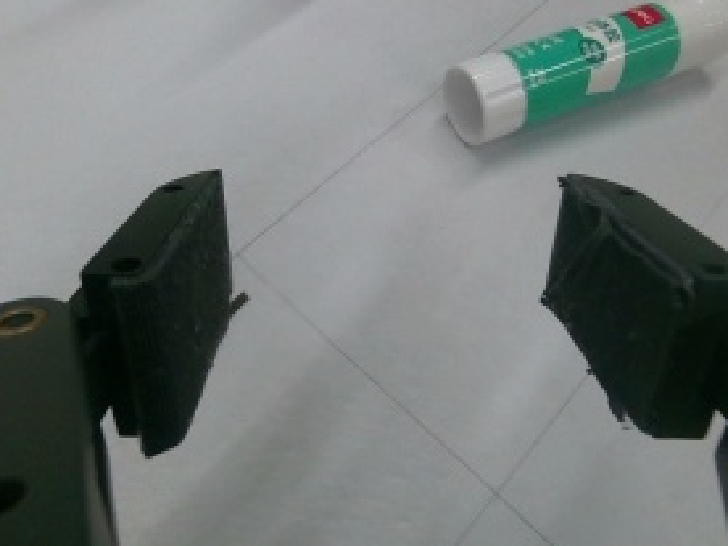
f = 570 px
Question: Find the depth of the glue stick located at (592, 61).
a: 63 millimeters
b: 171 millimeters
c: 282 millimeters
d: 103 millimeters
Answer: b: 171 millimeters

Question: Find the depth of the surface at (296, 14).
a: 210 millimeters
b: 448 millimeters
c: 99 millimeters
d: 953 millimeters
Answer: a: 210 millimeters

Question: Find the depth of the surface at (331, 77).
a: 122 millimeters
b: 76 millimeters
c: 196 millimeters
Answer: c: 196 millimeters

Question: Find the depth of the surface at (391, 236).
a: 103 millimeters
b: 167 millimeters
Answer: b: 167 millimeters

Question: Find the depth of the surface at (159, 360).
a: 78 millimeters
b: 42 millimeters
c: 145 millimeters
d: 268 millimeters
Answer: a: 78 millimeters

